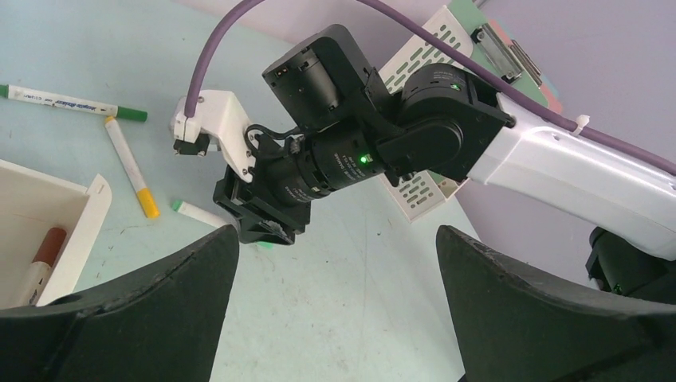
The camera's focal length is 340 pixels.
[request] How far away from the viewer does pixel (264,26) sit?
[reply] 66.4 cm
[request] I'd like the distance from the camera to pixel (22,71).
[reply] 33.9 cm
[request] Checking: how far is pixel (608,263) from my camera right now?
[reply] 32.0 cm
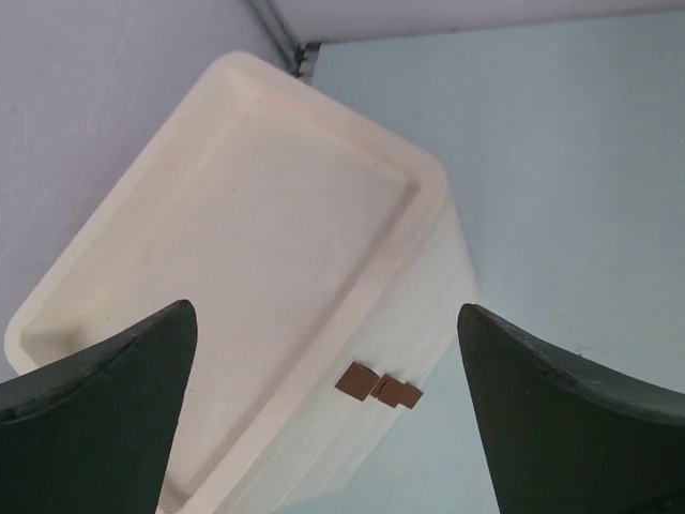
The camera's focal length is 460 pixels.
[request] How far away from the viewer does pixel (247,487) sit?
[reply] 26.6 cm
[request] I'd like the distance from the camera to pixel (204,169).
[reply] 33.8 cm
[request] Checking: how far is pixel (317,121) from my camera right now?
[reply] 30.8 cm
